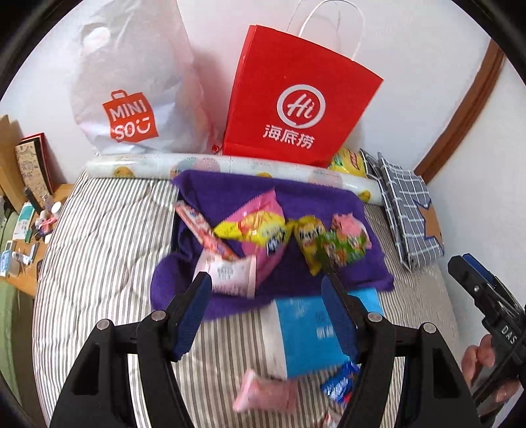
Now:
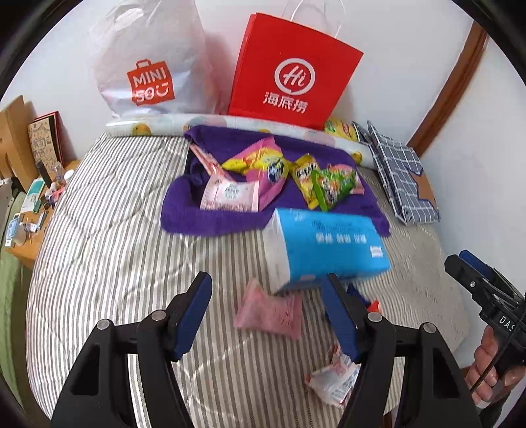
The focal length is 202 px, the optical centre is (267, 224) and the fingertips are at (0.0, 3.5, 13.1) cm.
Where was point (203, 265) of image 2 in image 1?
[199, 349]
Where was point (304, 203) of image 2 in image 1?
[307, 270]
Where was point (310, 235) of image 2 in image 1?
[310, 331]
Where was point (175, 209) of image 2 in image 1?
[165, 294]
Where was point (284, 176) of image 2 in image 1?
[286, 242]
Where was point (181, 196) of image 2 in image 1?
[169, 279]
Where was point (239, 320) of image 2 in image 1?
[237, 405]
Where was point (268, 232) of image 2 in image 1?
[266, 320]
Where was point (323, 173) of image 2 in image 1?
[329, 237]
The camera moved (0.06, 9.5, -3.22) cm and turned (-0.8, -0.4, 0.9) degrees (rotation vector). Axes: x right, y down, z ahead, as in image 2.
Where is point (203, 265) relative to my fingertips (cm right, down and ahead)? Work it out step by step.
In image 1: (199, 349)
Lens distortion: too large to triangulate
Depth by eye ≈ 22.6 cm
Right of the camera ≈ -7.5 cm
Down from the camera ≈ 4.8 cm
From the fingertips = (right, down, depth) - fingertips = (-7.5, 4.8, 22.6) - (0.0, 3.5, 13.1) = (-7.5, 1.3, 9.5) cm
Would the fingertips close on that exact spot? no
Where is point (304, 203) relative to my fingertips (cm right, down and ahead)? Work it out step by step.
In image 1: (307, 270)
Lens distortion: small
Without the rotation = (307, 270) rotated by (0.8, 0.4, -0.9) degrees = (309, 266)
Shift in y = 266 - 203 = 63 px
Pixels from centre = 266 - 224 = 42 px
Depth = (focal length · move down - pixels from centre · move ahead) / shift = (202 · 9.5 - 42 · (-3.22)) / 63 = (1919 - (-135.24)) / 63 = 2054.24 / 63 = 32.6 cm
Right of the camera = (x - centre x) · depth / focal length = (304 - 267) · 32.6 / 202 = 6.0 cm
Down from the camera = (y - centre y) · depth / focal length = (203 - 224) · 32.6 / 202 = -3.4 cm
From the fingertips = (right, down, depth) - fingertips = (6.0, -3.4, 32.6) - (0.0, 3.5, 13.1) = (6.0, -6.9, 19.5) cm
Would the fingertips close on that exact spot? no
